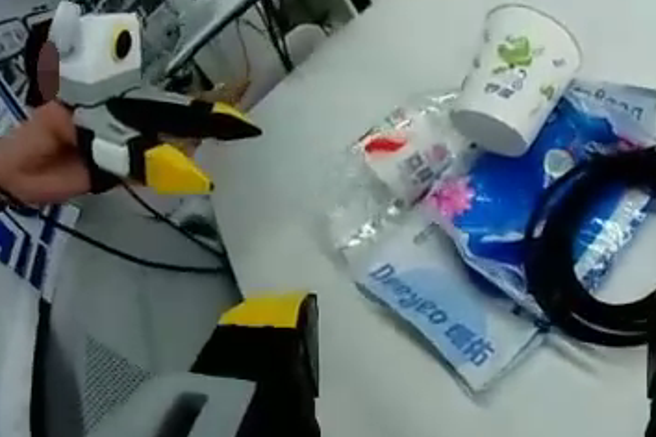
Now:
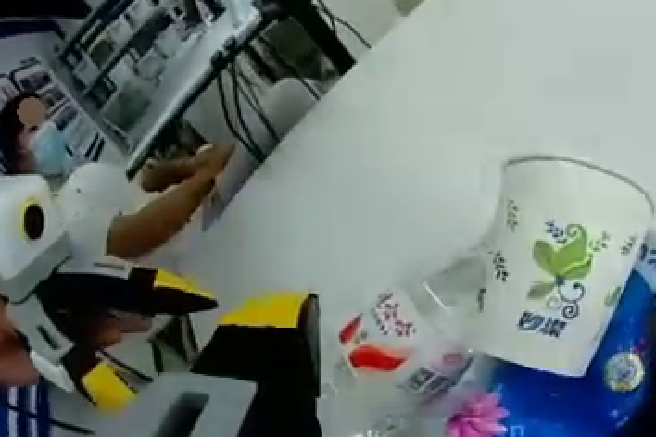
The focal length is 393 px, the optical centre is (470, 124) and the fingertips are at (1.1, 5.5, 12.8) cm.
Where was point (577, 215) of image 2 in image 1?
[524, 33]
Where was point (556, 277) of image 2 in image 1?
[509, 64]
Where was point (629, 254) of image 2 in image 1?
[558, 69]
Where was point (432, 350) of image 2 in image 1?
[426, 138]
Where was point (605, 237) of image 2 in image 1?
[541, 49]
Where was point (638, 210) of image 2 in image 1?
[567, 46]
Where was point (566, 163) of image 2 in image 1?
[523, 8]
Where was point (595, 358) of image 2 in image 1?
[537, 140]
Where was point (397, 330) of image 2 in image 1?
[402, 125]
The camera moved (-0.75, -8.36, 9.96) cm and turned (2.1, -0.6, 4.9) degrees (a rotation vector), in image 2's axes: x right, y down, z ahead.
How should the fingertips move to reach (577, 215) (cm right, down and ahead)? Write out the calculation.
In image 1: (524, 33)
Lens distortion: small
Corrected for the turn = (524, 33) rotated by (-2.1, 0.6, -4.9) degrees = (520, 44)
Parallax in y = 44 − 215 = -171 px
Pixels from centre = 44 − 124 = -80 px
Depth = (focal length × move down − pixels from centre × move ahead) / parallax = (393 × (-8.36) − (-80) × 9.96) / (-171) = (-3285.48 − (-796.8)) / (-171) = -2488.68 / (-171) = 14.6 cm
Right of the camera ≈ 4.2 cm
Down from the camera ≈ 3.6 cm
Offset = (right, down, depth) − fingertips = (4.2, 3.6, 14.6) − (1.1, 5.5, 12.8) = (3.1, -1.9, 1.8) cm
Between the fingers? no
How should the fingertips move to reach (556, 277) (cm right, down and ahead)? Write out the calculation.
In image 1: (509, 64)
Lens distortion: small
Corrected for the turn = (509, 64) rotated by (-2.1, 0.6, -4.9) degrees = (508, 75)
Parallax in y = 75 − 277 = -202 px
Pixels from centre = 75 − 124 = -49 px
Depth = (focal length × move down − pixels from centre × move ahead) / parallax = (393 × (-8.36) − (-49) × 9.96) / (-202) = (-3285.48 − (-488.04)) / (-202) = -2797.44 / (-202) = 13.8 cm
Right of the camera ≈ 3.3 cm
Down from the camera ≈ 5.8 cm
Offset = (right, down, depth) − fingertips = (3.3, 5.8, 13.8) − (1.1, 5.5, 12.8) = (2.2, 0.3, 1.0) cm
Between the fingers? maybe
